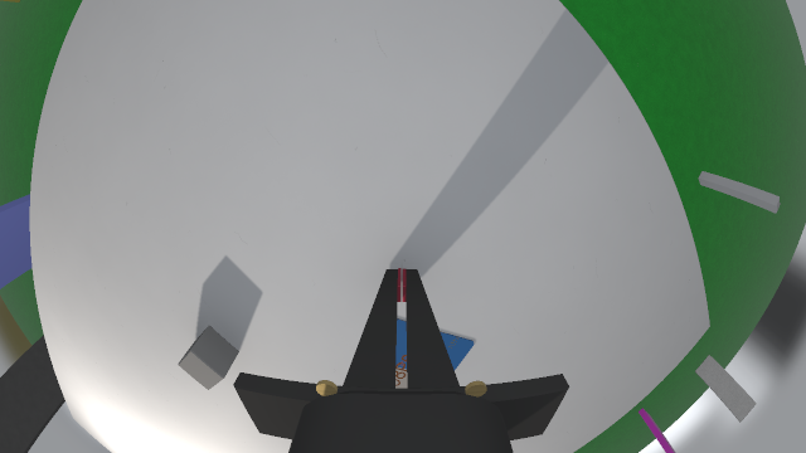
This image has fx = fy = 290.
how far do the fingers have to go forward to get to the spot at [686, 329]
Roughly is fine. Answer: 12 millimetres
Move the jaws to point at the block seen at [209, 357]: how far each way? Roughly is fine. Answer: 115 millimetres left / 49 millimetres down
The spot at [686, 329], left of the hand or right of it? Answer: right
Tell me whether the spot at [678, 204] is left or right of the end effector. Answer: right
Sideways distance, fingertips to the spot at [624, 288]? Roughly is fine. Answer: 152 millimetres right
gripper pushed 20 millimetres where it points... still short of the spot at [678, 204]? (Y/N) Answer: N
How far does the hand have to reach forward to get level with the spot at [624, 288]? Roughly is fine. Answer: 6 millimetres
